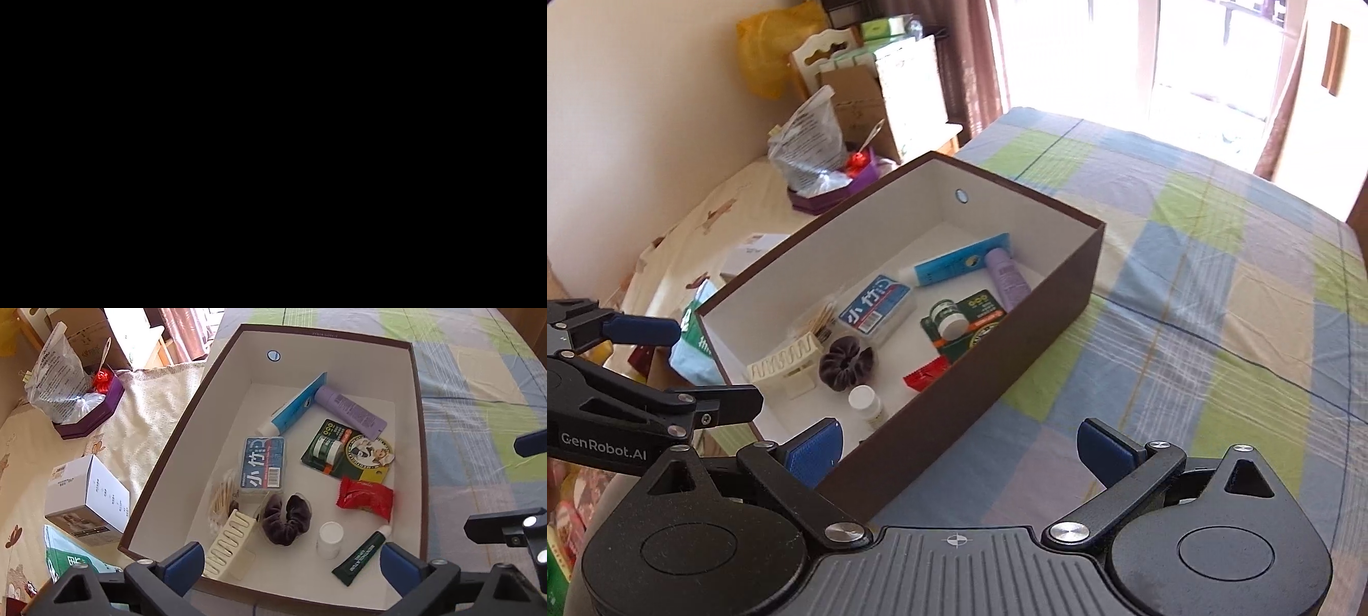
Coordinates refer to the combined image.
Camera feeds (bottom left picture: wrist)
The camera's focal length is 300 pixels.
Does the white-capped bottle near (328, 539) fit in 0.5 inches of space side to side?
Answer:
no
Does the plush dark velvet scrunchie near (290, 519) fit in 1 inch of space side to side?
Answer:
no
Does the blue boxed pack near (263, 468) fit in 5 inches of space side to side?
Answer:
yes
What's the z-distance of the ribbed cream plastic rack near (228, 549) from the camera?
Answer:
12 inches
